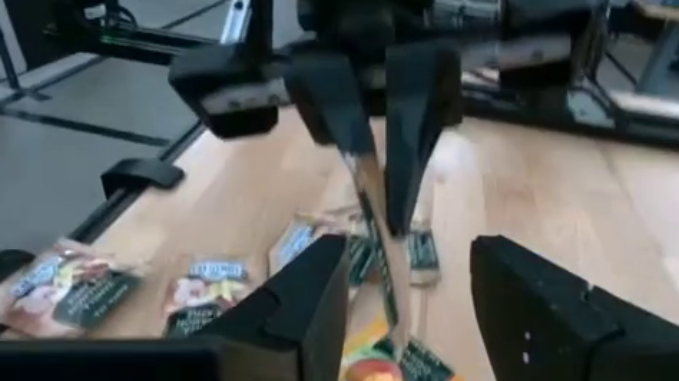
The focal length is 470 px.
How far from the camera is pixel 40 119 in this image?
2011mm

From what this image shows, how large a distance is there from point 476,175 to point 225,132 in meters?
0.273

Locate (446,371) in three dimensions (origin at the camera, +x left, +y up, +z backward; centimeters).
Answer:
(-6.0, -10.1, -26.2)

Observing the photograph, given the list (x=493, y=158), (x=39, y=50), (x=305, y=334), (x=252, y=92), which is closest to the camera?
(x=305, y=334)

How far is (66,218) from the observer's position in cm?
151.7

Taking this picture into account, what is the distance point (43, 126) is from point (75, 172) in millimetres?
419

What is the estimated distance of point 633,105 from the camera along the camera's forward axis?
1.834 feet

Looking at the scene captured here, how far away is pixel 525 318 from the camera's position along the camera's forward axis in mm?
78

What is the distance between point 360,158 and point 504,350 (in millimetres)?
107

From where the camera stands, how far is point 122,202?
0.364 metres

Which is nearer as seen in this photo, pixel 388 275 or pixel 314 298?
pixel 314 298

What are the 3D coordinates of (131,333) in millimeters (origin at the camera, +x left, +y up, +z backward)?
(116, -80, -271)

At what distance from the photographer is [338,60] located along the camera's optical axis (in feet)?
0.613

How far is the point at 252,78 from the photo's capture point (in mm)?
215

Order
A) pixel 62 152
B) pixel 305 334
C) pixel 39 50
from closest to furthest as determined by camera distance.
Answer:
pixel 305 334 → pixel 62 152 → pixel 39 50

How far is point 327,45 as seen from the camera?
20.1cm

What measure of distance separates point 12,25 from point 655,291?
2484 millimetres

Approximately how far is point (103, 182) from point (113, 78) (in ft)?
7.668

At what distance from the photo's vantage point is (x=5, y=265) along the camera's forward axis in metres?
0.283

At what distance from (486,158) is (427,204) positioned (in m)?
0.113

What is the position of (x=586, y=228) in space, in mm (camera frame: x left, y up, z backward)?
(-211, -32, -386)

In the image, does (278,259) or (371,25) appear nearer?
(371,25)

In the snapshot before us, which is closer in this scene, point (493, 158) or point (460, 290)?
point (460, 290)
